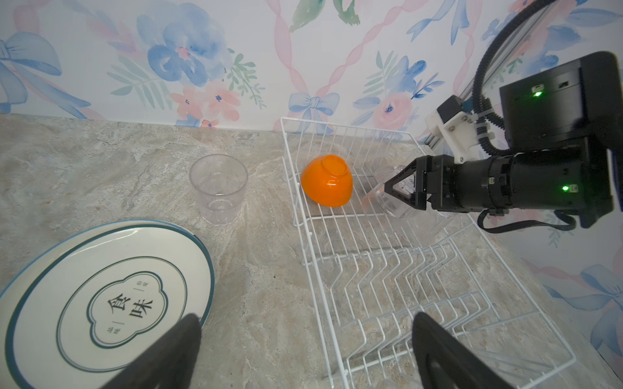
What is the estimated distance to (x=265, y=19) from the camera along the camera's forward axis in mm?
425

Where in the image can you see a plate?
(101,286)

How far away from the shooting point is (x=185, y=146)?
46.7cm

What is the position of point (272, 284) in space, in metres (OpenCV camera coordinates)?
(-0.055, 0.125, 0.345)

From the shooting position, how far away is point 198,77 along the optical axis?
0.461 meters

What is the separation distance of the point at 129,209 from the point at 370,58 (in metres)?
0.597

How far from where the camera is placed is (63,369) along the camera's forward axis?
204mm

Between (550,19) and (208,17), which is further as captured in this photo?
(550,19)

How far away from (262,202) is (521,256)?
28.69 inches

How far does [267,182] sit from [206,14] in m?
0.305

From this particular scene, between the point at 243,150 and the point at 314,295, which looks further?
the point at 243,150

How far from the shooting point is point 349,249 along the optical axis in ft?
1.402

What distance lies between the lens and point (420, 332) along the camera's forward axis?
0.288 feet

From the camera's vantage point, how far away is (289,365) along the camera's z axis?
289mm

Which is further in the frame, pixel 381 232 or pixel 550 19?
pixel 550 19

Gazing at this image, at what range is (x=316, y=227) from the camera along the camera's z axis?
435 mm

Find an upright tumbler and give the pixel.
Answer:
(218, 188)

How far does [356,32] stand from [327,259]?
47.1cm

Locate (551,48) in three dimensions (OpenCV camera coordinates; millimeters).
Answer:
(609, -354, 543)
